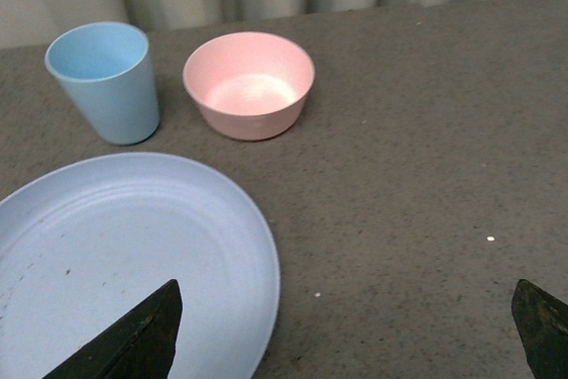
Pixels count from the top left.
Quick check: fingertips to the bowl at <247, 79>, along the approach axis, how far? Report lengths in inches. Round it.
It's 14 inches.
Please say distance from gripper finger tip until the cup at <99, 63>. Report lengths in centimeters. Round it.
I'd put it at 34 centimeters.
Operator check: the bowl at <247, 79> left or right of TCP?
Left, that's it.
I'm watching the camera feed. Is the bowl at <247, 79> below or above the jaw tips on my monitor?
In the frame, the bowl at <247, 79> is above the jaw tips.
